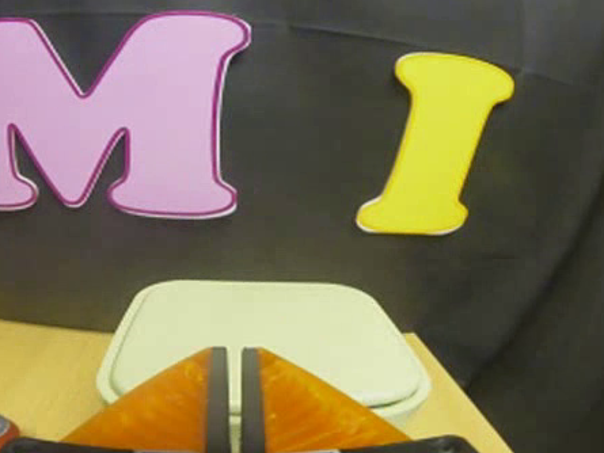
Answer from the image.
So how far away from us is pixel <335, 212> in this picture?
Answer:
approximately 532 mm
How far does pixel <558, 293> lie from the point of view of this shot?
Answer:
approximately 619 mm
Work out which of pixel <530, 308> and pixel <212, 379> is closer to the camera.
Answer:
pixel <212, 379>
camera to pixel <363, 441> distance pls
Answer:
approximately 84 mm
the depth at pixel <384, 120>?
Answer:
approximately 476 mm
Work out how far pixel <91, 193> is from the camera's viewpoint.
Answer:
approximately 448 mm
